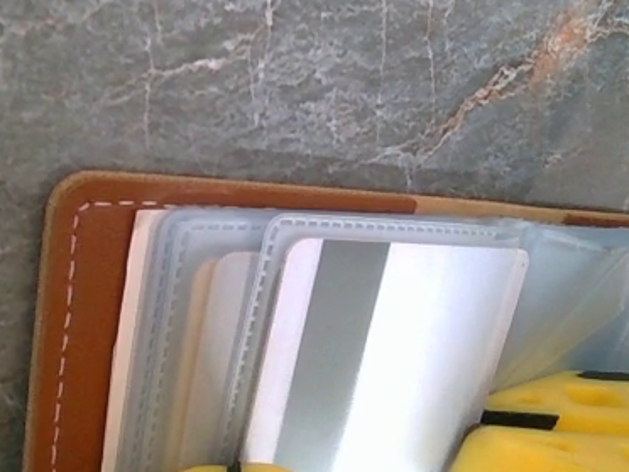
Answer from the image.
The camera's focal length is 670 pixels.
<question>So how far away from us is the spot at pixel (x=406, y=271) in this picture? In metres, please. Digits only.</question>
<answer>0.101</answer>
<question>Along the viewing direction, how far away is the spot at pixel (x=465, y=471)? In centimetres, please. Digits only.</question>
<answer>11.8</answer>
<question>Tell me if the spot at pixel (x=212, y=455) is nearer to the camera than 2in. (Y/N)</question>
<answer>N.</answer>
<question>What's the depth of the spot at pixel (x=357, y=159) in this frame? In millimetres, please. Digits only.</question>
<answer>101</answer>
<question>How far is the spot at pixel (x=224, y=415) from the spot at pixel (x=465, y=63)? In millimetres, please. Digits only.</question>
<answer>66</answer>
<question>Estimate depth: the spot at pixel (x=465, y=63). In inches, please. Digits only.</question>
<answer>4.3</answer>
